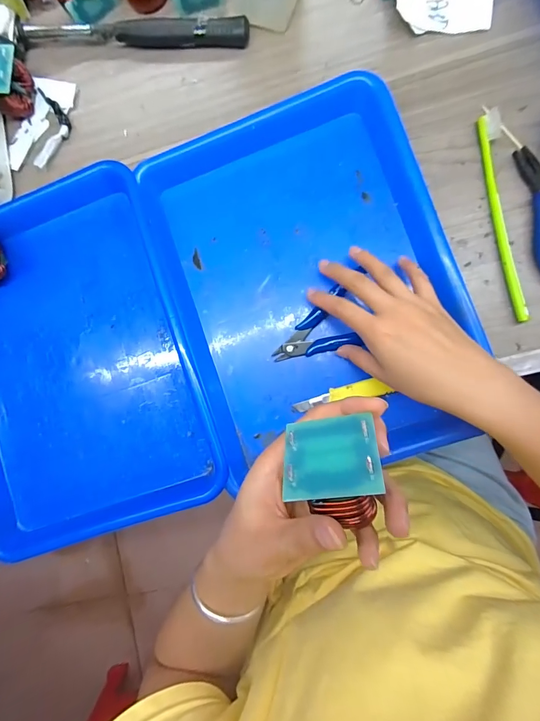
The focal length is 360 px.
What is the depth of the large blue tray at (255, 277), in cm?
32.1
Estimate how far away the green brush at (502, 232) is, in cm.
31.5
